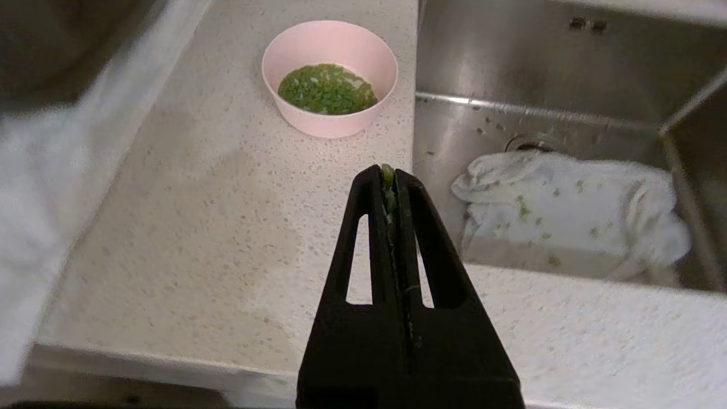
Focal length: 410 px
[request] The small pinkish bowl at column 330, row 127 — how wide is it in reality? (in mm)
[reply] About 116 mm across.
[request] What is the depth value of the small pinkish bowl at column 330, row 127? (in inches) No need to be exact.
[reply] Approximately 13 in.
